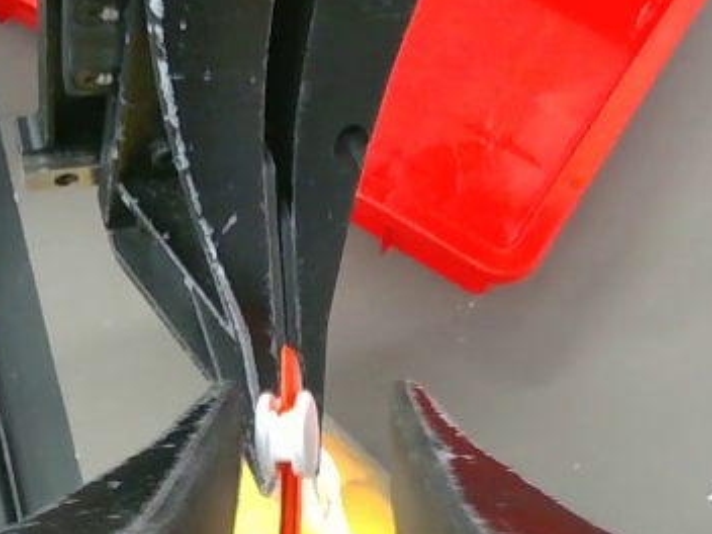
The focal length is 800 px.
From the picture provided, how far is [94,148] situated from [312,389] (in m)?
0.08

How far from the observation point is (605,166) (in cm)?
47.3

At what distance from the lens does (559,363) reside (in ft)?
1.40

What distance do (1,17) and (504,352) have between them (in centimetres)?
37.8

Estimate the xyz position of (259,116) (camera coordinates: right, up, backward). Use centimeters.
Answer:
(-1.8, 2.8, -14.6)

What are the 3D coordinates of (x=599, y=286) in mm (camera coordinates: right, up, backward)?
(135, -11, -444)

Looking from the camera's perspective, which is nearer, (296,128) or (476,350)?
(296,128)

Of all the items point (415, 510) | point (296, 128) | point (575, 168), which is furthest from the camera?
point (575, 168)

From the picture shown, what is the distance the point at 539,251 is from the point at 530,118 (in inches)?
5.68

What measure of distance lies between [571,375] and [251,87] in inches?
12.79

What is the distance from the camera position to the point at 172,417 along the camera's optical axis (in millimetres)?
414

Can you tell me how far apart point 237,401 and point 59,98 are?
0.276 ft

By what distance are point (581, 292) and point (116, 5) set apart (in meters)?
0.35

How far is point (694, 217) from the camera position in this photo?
18.13 inches

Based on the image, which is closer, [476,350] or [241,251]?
[241,251]

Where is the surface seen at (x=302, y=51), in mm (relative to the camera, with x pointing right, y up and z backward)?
(-10, 38, -143)

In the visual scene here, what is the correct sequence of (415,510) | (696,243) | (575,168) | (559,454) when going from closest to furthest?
(415,510) < (575,168) < (559,454) < (696,243)

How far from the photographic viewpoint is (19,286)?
17.47 inches

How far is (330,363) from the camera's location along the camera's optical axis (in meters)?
0.43

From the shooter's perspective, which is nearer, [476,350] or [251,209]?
[251,209]

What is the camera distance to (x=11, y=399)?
42.1 cm

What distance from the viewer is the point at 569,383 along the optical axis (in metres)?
0.42

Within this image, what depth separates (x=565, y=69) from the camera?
1.623 feet
